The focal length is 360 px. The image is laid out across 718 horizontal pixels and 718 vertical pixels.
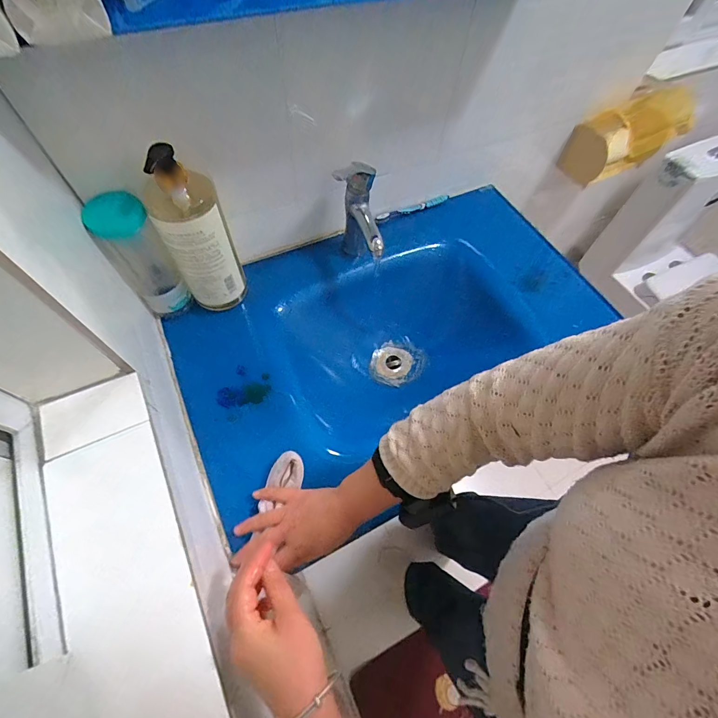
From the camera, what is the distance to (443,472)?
37.7 centimetres

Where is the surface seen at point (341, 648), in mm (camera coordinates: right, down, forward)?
(-50, 835, 1033)

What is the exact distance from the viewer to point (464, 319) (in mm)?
776

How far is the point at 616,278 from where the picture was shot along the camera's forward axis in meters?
1.257

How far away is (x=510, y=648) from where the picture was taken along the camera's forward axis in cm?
32.6

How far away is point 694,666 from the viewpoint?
164 millimetres

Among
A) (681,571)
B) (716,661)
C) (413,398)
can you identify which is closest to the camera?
(716,661)

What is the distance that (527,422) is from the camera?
0.983 ft

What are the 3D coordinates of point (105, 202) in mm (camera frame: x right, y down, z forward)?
(-323, -200, 458)

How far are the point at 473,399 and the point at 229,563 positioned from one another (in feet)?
1.240

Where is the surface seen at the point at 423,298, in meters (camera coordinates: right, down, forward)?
(0.141, -0.132, 0.779)

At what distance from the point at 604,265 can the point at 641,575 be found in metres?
1.340

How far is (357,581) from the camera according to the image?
1.094 m

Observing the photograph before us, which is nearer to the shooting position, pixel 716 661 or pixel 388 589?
pixel 716 661

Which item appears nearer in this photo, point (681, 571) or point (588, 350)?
point (681, 571)

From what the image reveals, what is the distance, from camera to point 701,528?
0.176m

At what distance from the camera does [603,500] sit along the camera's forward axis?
0.229m

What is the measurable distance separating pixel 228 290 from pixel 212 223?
13.1cm

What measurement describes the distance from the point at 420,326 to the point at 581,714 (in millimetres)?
646

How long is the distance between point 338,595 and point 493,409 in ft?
3.375

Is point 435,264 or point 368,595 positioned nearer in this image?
point 435,264

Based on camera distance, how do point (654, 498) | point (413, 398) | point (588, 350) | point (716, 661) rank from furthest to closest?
point (413, 398)
point (588, 350)
point (654, 498)
point (716, 661)

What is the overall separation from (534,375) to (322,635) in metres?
1.109
